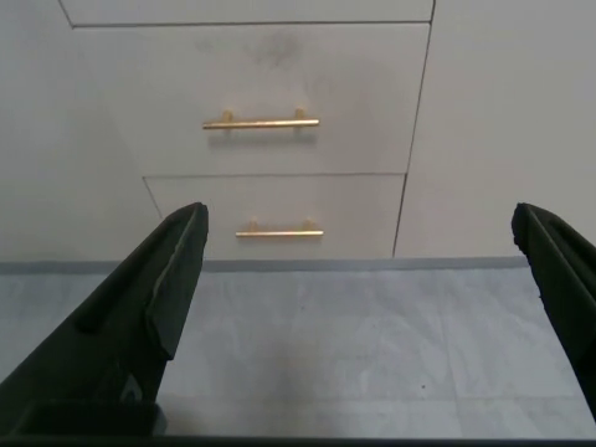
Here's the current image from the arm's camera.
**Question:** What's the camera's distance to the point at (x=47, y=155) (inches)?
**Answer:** about 23.9 in

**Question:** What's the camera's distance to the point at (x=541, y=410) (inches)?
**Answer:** about 26.6 in

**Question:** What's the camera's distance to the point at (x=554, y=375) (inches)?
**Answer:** about 27.9 in

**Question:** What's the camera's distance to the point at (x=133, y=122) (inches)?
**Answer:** about 21.6 in

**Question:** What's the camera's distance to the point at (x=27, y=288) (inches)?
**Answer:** about 35.1 in

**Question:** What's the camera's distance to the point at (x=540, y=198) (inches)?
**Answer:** about 24.6 in

